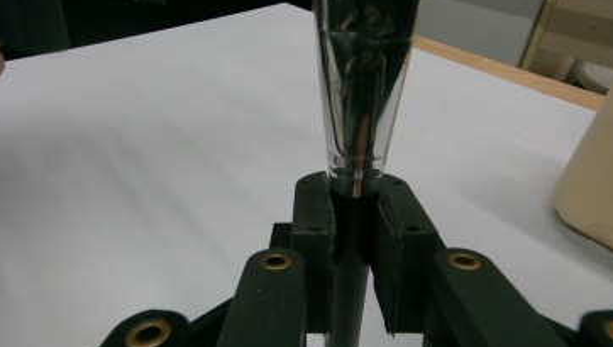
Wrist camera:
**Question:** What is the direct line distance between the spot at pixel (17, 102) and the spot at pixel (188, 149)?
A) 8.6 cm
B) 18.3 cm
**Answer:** B) 18.3 cm

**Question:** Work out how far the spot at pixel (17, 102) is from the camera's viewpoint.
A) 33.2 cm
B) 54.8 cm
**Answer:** A) 33.2 cm

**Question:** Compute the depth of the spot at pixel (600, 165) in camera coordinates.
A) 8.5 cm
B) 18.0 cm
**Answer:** B) 18.0 cm

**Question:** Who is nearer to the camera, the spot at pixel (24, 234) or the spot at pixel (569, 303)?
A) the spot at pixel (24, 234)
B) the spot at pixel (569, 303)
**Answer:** B) the spot at pixel (569, 303)

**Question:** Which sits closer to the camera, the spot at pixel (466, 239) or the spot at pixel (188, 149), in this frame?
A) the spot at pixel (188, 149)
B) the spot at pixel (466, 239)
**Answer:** B) the spot at pixel (466, 239)

